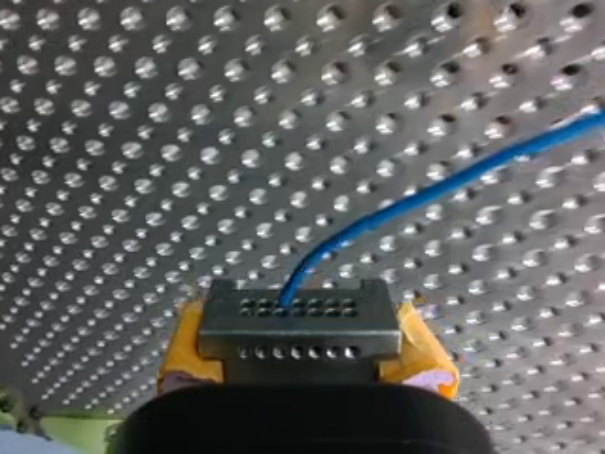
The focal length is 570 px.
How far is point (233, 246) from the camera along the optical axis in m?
0.288

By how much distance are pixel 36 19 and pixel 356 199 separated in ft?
0.507

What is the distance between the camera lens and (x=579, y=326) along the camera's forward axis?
10.22 inches

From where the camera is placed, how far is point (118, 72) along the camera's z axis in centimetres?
24.4

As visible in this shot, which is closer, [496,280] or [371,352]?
[371,352]

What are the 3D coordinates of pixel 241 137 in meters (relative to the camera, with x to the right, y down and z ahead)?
(-0.027, -0.039, 0.247)

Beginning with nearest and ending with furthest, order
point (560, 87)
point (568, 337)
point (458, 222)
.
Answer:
point (560, 87) < point (458, 222) < point (568, 337)

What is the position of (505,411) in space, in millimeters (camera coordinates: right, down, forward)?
(109, 99, 307)

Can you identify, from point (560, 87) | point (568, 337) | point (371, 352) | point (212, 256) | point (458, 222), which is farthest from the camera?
point (212, 256)

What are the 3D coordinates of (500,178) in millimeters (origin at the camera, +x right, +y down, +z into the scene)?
(77, -19, 226)

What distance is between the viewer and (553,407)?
0.974 feet

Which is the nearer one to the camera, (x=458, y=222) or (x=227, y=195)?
(x=458, y=222)

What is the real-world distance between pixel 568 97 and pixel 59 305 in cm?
31.0

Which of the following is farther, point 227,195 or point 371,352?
point 227,195

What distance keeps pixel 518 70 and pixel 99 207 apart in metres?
0.210

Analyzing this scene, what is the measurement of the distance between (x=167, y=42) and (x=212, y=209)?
81 millimetres

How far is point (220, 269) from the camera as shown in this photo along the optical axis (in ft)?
0.989

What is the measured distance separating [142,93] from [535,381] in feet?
0.767

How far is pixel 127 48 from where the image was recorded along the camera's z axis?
0.236 m

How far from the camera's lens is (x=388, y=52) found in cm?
20.8

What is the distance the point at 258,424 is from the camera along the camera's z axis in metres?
0.076

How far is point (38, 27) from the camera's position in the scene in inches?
9.48
